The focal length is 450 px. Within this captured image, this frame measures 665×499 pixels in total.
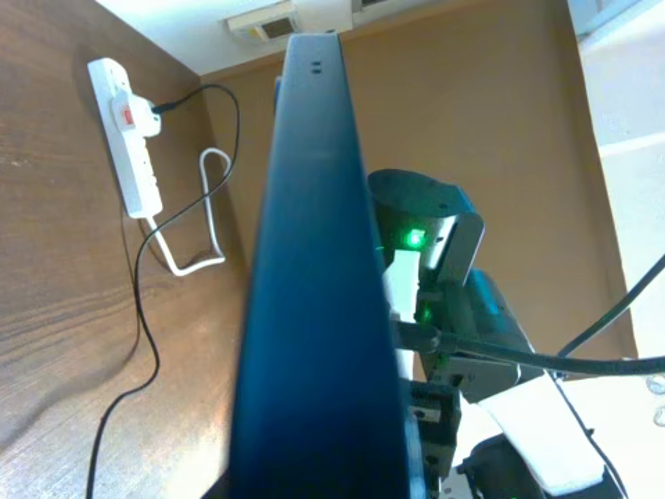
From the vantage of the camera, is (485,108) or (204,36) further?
(485,108)

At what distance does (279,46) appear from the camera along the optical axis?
93.8 cm

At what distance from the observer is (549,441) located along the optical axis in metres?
0.362

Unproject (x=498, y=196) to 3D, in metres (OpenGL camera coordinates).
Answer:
(0.355, 0.115, -0.974)

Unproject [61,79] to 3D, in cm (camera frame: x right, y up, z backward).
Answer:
(-31.2, 19.5, -50.6)

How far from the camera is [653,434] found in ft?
8.881

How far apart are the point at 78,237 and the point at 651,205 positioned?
2.440m

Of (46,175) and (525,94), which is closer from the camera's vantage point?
(46,175)

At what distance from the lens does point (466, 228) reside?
0.256 metres

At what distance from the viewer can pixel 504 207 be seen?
0.974 meters

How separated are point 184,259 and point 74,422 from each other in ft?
1.138

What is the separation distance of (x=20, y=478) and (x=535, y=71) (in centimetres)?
106.1

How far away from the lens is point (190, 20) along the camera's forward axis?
2.470 feet

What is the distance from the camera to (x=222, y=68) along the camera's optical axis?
100.1 centimetres

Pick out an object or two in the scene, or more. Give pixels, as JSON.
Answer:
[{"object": "phone", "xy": [320, 277]}]

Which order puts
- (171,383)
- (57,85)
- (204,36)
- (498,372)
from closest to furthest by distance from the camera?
(498,372) → (57,85) → (171,383) → (204,36)

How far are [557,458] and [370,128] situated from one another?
2.507 feet

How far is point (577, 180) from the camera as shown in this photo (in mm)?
956
